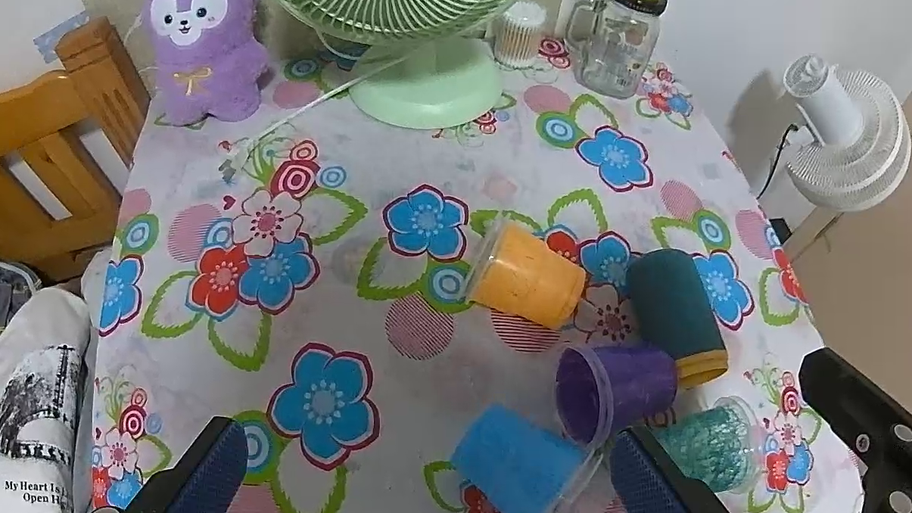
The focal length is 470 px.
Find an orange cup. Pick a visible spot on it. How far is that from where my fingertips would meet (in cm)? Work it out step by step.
Where the fingertips would meet: pixel (424, 413), depth ≈ 13.1 cm
Orange cup: pixel (527, 275), depth ≈ 32.5 cm
Forward = object depth - fingertip depth = 32.5 - 13.1 = 19.4 cm
Right of the fingertips ≈ 7.3 cm
Down from the fingertips ≈ -4.6 cm
Straight-line distance = √(forward² + right² + down²) = √(19.4² + 7.3² + (-4.6)²) = 21.2 cm
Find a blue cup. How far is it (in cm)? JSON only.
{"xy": [520, 476], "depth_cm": 26.4}
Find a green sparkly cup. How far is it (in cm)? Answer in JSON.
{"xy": [709, 446], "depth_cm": 26.5}
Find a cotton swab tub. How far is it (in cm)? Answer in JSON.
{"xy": [520, 33], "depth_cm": 47.7}
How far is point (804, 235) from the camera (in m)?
1.117
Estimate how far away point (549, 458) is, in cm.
26.5
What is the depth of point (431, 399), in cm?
34.4
